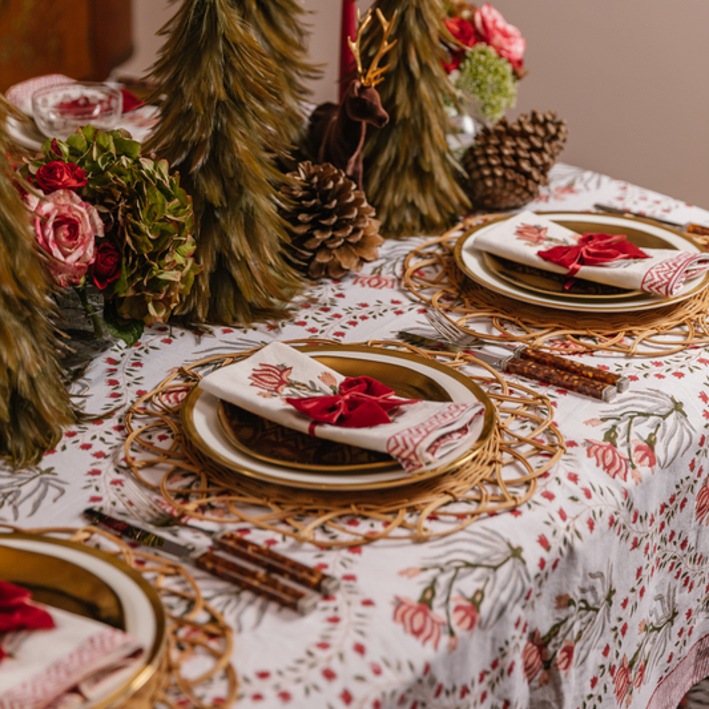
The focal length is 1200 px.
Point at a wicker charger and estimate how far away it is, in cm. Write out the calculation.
Pixel: (329, 508)
Edges: (129, 464), (548, 468)
Span in pixels = sqrt((548 - 129)**2 + (468 - 464)**2) = 419 px
True span ~ 37.7 cm
Depth = focal length * true span / span in pixels = 1200 * 37.7 / 419 = 108.0 cm
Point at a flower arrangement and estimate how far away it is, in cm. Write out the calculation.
Pixel: (113, 228)
Edges: (60, 140), (164, 321)
Span in pixels = sqrt((164 - 60)**2 + (321 - 140)**2) = 209 px
True span ~ 21.7 cm
Depth = focal length * true span / span in pixels = 1200 * 21.7 / 209 = 124.6 cm
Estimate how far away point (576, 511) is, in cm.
109.3
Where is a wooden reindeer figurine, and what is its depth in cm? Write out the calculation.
Pixel: (353, 111)
Edges: (334, 165), (395, 12)
Span in pixels = sqrt((395 - 334)**2 + (165 - 12)**2) = 165 px
True span ~ 21.5 cm
Depth = focal length * true span / span in pixels = 1200 * 21.5 / 165 = 156.4 cm
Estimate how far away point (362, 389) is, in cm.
115.5
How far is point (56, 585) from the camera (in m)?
0.94
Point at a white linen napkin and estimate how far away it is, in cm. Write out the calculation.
Pixel: (314, 379)
Edges: (205, 377), (471, 443)
Span in pixels = sqrt((471 - 205)**2 + (443 - 377)**2) = 274 px
True span ~ 25.4 cm
Depth = focal length * true span / span in pixels = 1200 * 25.4 / 274 = 111.2 cm
